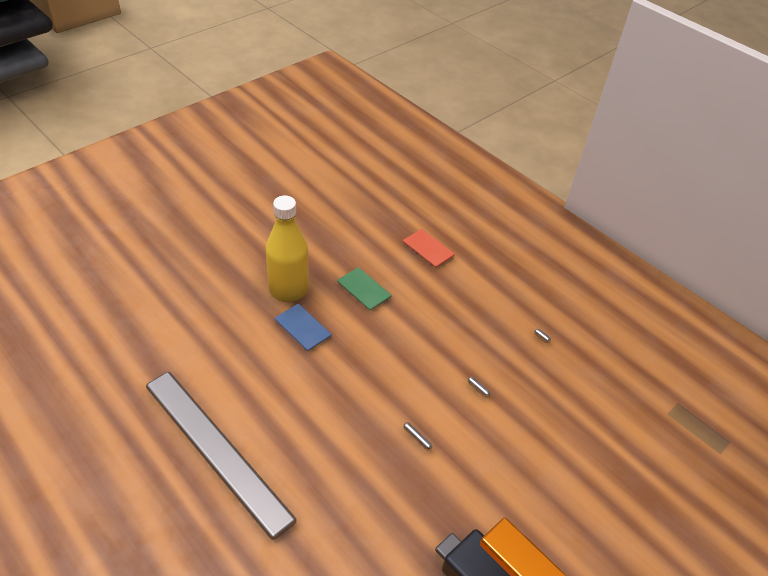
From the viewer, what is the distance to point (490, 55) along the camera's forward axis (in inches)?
123.29

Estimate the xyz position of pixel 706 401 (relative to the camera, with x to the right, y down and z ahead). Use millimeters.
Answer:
(417, 147, 929)

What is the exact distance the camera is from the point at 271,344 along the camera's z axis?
3.099ft

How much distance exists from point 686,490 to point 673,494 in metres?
0.018

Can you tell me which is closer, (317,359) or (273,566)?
(273,566)

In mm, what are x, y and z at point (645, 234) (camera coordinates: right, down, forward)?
(392, -80, 1075)

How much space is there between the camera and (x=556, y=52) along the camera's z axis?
3187 millimetres

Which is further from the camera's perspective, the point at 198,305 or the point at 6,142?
the point at 6,142

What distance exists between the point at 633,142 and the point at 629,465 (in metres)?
0.450

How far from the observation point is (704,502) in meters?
0.832

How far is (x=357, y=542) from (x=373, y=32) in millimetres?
2807

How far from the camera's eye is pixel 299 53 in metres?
3.038

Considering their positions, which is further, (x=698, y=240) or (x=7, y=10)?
(x=7, y=10)

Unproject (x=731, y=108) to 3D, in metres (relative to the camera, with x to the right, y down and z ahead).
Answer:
(0.429, -0.222, 0.886)

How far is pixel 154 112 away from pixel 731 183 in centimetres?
225.1

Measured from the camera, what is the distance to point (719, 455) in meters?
0.876

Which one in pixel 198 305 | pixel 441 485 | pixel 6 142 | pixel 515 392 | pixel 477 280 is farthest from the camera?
pixel 6 142

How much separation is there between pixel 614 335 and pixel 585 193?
0.821 feet

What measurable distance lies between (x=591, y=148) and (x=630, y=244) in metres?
0.161

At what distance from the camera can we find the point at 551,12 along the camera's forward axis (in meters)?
3.441

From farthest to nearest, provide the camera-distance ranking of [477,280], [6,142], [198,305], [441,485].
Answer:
[6,142]
[477,280]
[198,305]
[441,485]

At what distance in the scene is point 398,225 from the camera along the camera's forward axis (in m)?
1.116

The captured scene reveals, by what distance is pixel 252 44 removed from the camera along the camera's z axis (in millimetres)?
3062
